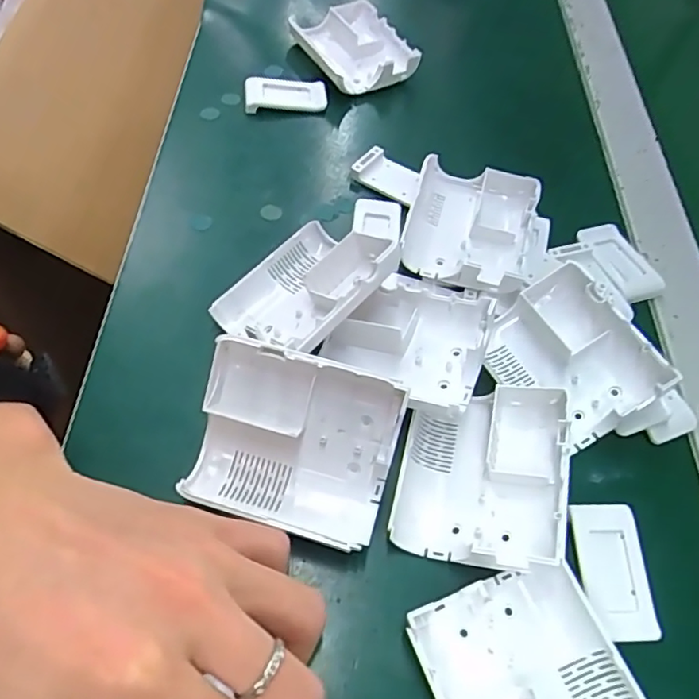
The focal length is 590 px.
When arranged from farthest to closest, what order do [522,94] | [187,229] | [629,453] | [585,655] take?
[522,94] > [187,229] > [629,453] > [585,655]

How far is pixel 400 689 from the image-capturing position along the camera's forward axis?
0.222 m

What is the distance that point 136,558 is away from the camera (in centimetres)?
17.5

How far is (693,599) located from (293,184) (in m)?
0.303

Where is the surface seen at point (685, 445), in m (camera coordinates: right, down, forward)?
(0.167, 0.048, 0.292)

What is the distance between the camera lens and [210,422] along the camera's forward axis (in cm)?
24.4

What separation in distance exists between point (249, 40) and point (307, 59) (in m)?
0.064

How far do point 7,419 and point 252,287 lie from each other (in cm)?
14.2

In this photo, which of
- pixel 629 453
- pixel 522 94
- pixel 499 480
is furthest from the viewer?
pixel 522 94

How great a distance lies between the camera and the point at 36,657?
151 mm

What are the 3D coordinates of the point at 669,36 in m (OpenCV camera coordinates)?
(0.499, -0.489, 0.919)

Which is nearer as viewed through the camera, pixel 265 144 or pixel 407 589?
pixel 407 589

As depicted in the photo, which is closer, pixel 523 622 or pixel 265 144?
pixel 523 622

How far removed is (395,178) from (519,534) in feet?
0.767

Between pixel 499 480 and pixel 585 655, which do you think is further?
pixel 499 480

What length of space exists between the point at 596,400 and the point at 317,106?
26.9cm

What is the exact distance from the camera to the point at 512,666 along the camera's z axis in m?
0.230

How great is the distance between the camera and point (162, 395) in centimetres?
28.7

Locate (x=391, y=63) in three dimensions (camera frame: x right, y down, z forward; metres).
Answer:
(0.030, -0.200, 0.412)

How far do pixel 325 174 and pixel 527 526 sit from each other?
246mm

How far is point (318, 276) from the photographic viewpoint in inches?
11.43

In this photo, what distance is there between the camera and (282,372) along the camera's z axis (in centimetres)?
24.0

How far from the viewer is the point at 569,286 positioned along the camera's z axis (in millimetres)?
307
